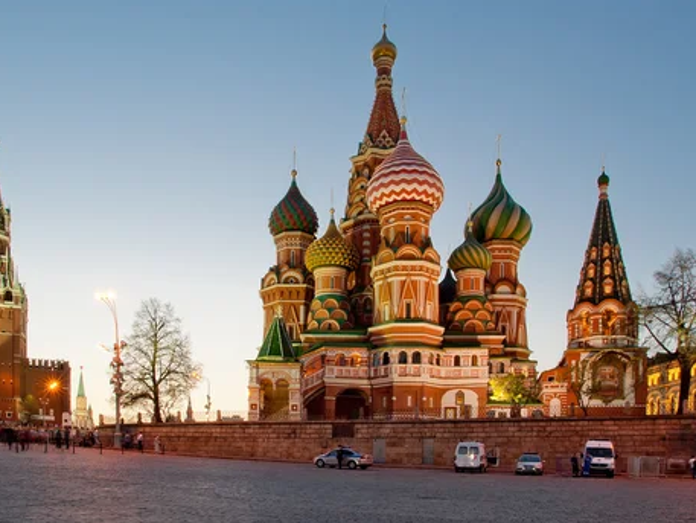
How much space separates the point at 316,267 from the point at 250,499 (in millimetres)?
50792

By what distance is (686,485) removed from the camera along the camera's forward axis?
2761 centimetres

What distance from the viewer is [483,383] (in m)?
60.3

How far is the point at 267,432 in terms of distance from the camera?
4522 centimetres

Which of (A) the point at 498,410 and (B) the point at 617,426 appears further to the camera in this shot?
(A) the point at 498,410

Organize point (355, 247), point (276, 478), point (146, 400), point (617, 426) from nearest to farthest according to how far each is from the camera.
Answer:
point (276, 478) → point (617, 426) → point (146, 400) → point (355, 247)

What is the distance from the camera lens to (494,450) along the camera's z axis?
3914cm

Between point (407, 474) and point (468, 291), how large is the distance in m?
36.1

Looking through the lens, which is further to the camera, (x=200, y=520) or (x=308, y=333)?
(x=308, y=333)

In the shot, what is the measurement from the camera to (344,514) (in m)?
14.7

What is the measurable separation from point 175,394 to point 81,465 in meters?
31.7

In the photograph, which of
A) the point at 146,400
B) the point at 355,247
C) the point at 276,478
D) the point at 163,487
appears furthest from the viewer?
the point at 355,247

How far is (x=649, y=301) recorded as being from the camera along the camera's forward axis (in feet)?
140

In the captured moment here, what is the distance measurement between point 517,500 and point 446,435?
71.0ft

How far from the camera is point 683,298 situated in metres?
42.0

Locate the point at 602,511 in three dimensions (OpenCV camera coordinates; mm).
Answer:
(4841, 4763, 16830)

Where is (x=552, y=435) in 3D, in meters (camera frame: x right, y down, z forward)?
(8.85, 7.54, 38.26)

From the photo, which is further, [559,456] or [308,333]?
[308,333]

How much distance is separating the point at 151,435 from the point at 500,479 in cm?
2792

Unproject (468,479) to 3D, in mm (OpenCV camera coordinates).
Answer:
(3935, 7140, 28729)

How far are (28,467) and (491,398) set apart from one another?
41.0m

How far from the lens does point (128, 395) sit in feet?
190

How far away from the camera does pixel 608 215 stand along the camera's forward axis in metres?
69.9
